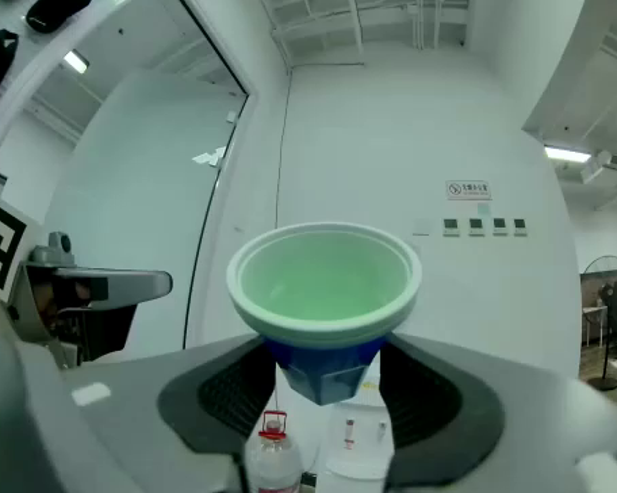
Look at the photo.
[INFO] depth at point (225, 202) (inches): 45
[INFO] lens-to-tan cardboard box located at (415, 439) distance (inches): no tan cardboard box visible
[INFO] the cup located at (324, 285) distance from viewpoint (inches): 4
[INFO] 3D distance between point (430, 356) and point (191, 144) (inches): 53
